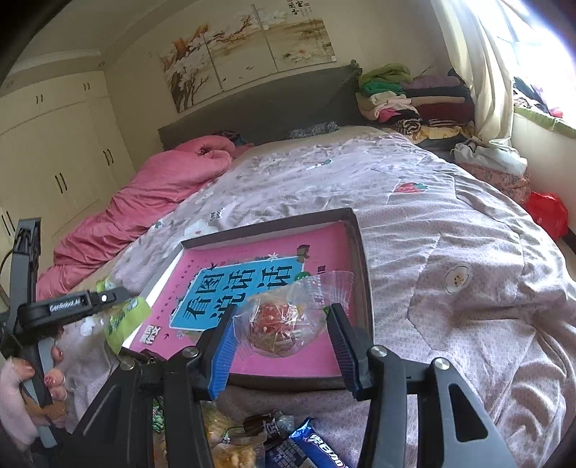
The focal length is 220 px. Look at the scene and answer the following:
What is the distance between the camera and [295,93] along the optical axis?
5.286ft

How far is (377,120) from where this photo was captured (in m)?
1.30

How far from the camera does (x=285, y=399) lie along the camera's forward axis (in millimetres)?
140

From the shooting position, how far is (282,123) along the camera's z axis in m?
1.75

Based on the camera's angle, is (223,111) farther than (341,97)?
Yes

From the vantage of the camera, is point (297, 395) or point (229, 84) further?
point (229, 84)

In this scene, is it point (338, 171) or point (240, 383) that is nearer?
point (240, 383)

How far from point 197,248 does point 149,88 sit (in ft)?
9.12

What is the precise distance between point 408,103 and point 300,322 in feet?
5.65

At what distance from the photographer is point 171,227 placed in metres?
0.57

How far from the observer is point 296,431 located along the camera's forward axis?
113 millimetres

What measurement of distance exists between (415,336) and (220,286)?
0.24 meters

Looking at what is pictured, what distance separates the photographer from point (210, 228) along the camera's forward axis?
0.46 meters

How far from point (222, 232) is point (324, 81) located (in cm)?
192.7

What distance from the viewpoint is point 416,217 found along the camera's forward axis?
267 mm

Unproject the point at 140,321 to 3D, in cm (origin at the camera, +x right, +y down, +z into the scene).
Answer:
(-16.0, 7.7, 19.8)

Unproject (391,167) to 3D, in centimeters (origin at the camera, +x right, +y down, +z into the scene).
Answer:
(26.9, -21.2, 48.5)

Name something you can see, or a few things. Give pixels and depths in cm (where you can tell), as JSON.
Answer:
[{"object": "clear crinkled wrapper", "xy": [277, 324]}, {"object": "blue packet", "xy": [313, 450]}, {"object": "shallow dark-rimmed tray", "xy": [362, 252], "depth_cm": 21.3}]
